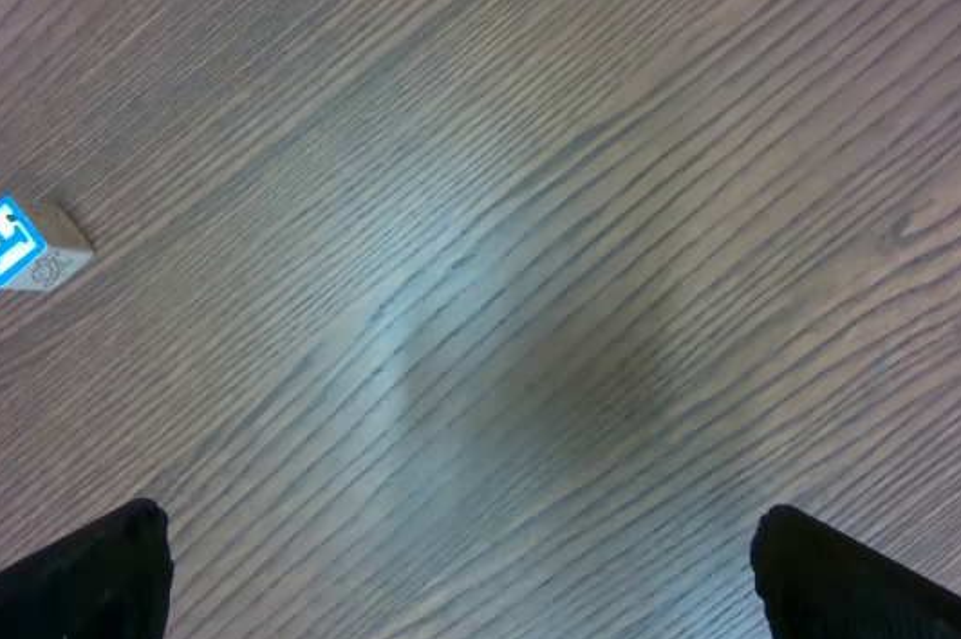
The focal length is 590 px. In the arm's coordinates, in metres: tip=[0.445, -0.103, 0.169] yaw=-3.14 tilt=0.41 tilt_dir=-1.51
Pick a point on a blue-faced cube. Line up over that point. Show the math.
Blue-faced cube: at (24, 242)
Spot straight below the gripper: (487, 388)
Gap right in the picture ≈ -0.199 m
Gap up in the picture ≈ 0.063 m
Picture right, in the arm's axes = (cos(yaw), sin(yaw)) = (cos(-3.14), sin(-3.14)) = (-1.000, -0.002)
Picture up, in the arm's axes = (-sin(yaw), cos(yaw)) = (0.002, -1.000)
Move = gap right · picture right + gap up · picture up = -0.199 · (-1.000, -0.002) + 0.063 · (0.002, -1.000) = (0.199, -0.063) m
Target = tip + move = (0.445, -0.103) + (0.199, -0.063) = (0.644, -0.166) m
Length of the move = √(0.199² + (-0.063)²) = 0.209 m
Lined up already (within 0.02 m)? 0.209 ≥ 0.02, so no
